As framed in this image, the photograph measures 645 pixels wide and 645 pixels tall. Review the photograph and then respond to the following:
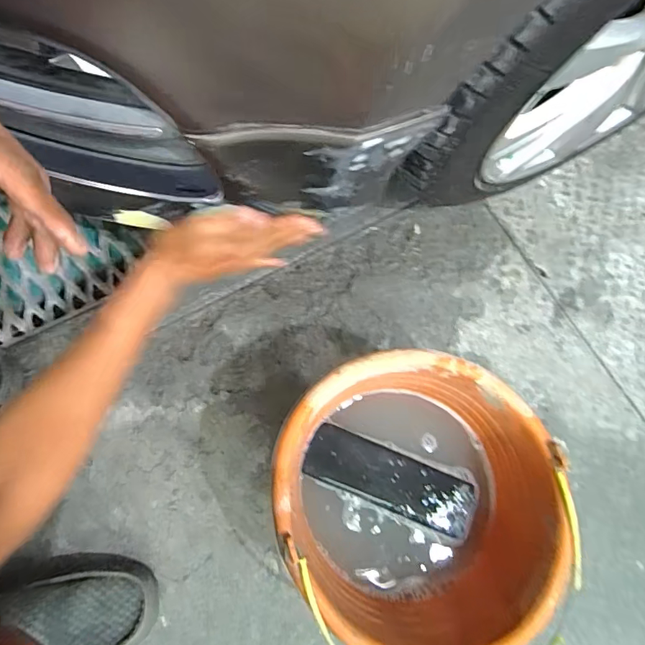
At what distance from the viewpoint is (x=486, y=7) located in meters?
0.266

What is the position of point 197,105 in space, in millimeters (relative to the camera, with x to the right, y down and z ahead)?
(-93, -158, 316)

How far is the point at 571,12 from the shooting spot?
32.8 cm

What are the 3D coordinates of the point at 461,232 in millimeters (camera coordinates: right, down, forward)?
(214, -142, 723)

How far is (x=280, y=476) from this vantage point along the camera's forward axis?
39.8 cm

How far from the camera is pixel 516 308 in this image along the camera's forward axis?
0.692 metres

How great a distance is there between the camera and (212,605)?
531 millimetres

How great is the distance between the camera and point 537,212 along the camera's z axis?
30.13 inches

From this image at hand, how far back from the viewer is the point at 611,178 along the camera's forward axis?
798 millimetres

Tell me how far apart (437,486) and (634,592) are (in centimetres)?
32.6

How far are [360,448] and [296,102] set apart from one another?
1.159 feet

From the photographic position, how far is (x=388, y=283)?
0.675 meters

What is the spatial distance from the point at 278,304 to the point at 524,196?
454 millimetres

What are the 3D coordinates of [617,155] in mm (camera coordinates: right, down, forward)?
(496, -283, 811)

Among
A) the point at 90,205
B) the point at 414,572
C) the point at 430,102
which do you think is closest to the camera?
the point at 430,102

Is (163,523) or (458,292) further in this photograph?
(458,292)

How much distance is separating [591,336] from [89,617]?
761mm

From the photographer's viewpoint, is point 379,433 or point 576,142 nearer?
point 379,433

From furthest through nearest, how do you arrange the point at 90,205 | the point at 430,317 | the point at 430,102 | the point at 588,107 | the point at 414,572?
the point at 430,317
the point at 588,107
the point at 414,572
the point at 90,205
the point at 430,102

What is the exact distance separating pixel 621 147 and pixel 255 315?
2.287 feet

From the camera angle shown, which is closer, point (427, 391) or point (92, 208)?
point (92, 208)

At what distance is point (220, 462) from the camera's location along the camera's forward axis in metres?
0.577

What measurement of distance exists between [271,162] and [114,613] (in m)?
0.512
